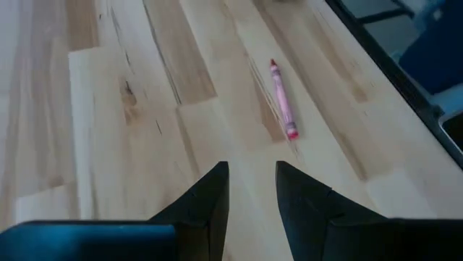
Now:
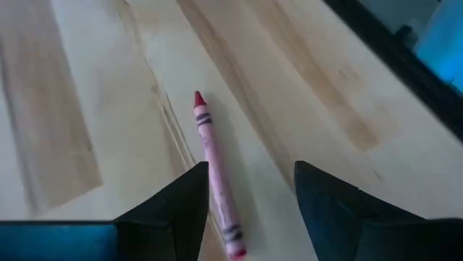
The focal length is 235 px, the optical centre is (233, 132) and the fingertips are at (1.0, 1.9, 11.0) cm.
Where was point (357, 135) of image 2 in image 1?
[356, 93]
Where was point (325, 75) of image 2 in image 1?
[342, 63]
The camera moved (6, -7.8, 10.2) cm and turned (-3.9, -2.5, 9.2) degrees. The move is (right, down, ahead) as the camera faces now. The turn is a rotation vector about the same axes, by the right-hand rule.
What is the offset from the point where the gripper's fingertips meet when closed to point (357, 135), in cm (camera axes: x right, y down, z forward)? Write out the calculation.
Same point in image 1: (356, 93)
Lens distortion: small
Without the rotation = (356, 93) rotated by (3.9, 2.5, -9.2) degrees = (362, 54)
Parallax in y = 54 − 135 = -81 px
Pixels from centre = 54 − 132 = -78 px
Depth = (focal length × move down − pixels from centre × move ahead) / parallax = (235 × (-7.8) − (-78) × 10.2) / (-81) = (-1833 − (-795.6)) / (-81) = -1037.4 / (-81) = 12.8 cm
Right of the camera = (x − centre x) × depth / focal length = (357 − 233) × 12.8 / 235 = 6.8 cm
Down from the camera = (y − centre y) × depth / focal length = (135 − 132) × 12.8 / 235 = 0.2 cm
Offset = (right, down, depth) − fingertips = (6.8, 0.2, 12.8) − (1.0, 1.9, 11.0) = (5.8, -1.7, 1.8) cm
Would the fingertips close on that exact spot? no
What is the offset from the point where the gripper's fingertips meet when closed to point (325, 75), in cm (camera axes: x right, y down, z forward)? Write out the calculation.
Same point in image 1: (342, 63)
Lens distortion: small
Without the rotation = (342, 63) rotated by (3.9, 2.5, -9.2) degrees = (343, 25)
Parallax in y = 25 − 75 = -50 px
Pixels from centre = 25 − 132 = -107 px
Depth = (focal length × move down − pixels from centre × move ahead) / parallax = (235 × (-7.8) − (-107) × 10.2) / (-50) = (-1833 − (-1091.4)) / (-50) = -741.6 / (-50) = 14.8 cm
Right of the camera = (x − centre x) × depth / focal length = (325 − 233) × 14.8 / 235 = 5.8 cm
Down from the camera = (y − centre y) × depth / focal length = (75 − 132) × 14.8 / 235 = -3.6 cm
Offset = (right, down, depth) − fingertips = (5.8, -3.6, 14.8) − (1.0, 1.9, 11.0) = (4.8, -5.5, 3.8) cm
Would the fingertips close on that exact spot? no
